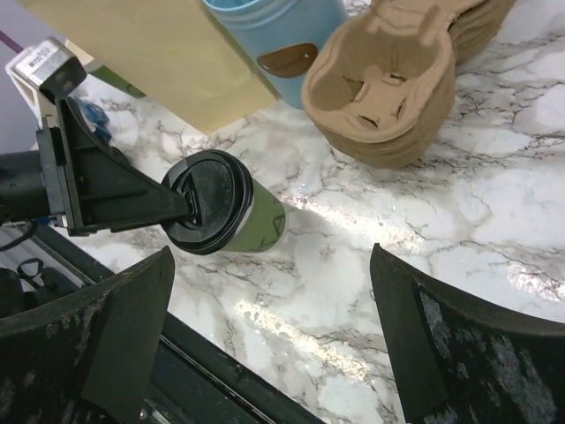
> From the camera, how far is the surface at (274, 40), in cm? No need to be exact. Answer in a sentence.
The estimated depth of the surface at (274, 40) from the camera is 29 centimeters.
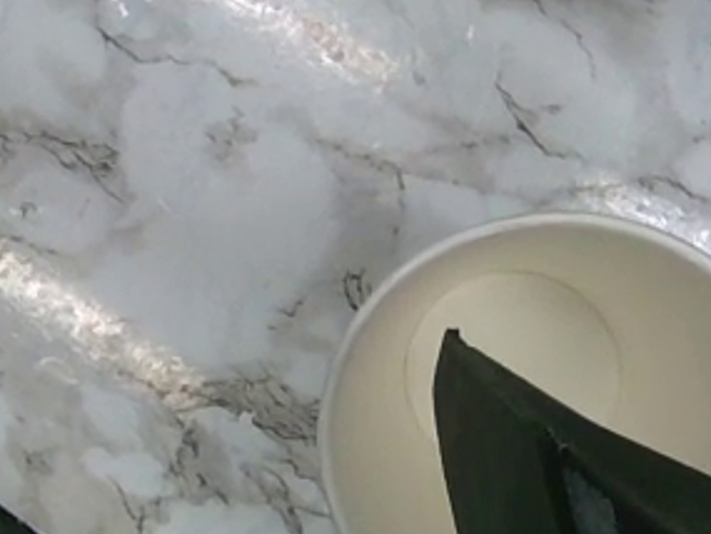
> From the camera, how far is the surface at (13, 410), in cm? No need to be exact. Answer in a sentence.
The estimated depth of the surface at (13, 410) from the camera is 31 centimeters.
